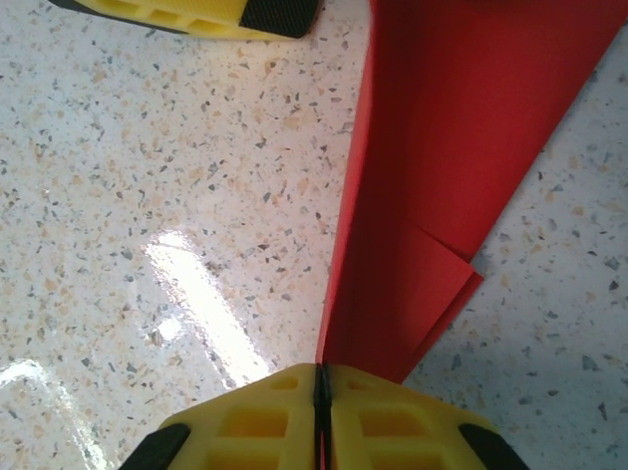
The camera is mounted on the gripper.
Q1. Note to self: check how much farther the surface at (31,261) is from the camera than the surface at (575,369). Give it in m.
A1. 0.041 metres.

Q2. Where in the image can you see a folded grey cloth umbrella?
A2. Not in this picture.

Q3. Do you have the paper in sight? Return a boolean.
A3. True

